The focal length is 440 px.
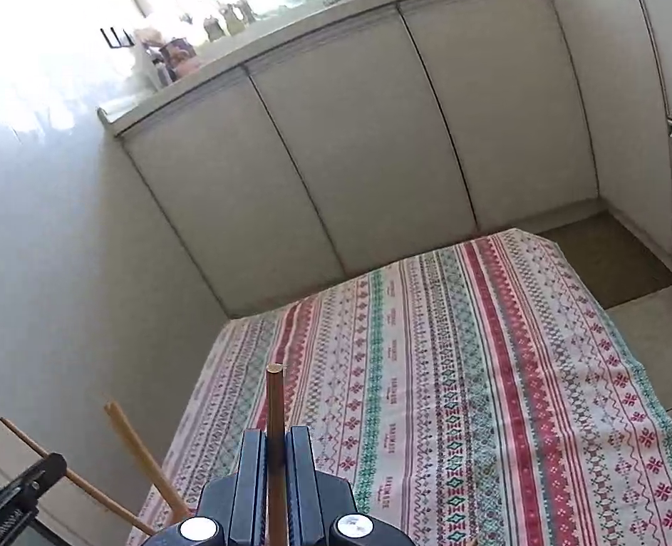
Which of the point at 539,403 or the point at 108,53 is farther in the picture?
the point at 108,53

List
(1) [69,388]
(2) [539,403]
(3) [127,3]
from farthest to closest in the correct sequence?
(3) [127,3]
(1) [69,388]
(2) [539,403]

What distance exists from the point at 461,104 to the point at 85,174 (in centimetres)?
92.8

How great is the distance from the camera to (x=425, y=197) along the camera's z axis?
1149 millimetres

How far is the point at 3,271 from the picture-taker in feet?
1.957

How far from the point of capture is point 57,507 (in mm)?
423

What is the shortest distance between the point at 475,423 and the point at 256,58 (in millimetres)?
944

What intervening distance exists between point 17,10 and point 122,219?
677 millimetres

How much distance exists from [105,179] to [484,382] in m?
0.964

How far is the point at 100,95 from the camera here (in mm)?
1044

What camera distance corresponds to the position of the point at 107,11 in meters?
1.191

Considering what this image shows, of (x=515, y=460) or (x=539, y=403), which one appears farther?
(x=539, y=403)

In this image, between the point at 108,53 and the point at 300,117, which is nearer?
the point at 300,117

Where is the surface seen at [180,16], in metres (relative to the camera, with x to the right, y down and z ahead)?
(-0.555, -1.025, 1.415)

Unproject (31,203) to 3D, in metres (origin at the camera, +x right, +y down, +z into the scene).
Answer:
(-0.591, -0.159, 0.707)

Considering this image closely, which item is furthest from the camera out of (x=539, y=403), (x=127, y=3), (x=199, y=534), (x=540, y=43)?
(x=127, y=3)

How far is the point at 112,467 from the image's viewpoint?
0.687 meters

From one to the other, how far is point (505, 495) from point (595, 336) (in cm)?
22.4

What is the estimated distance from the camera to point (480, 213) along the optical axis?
3.833 feet

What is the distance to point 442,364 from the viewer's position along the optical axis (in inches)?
20.12

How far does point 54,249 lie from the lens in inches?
29.01

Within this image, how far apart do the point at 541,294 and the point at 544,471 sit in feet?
0.870

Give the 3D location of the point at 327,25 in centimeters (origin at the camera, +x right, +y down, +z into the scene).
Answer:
(-0.1, -59.9, 93.5)
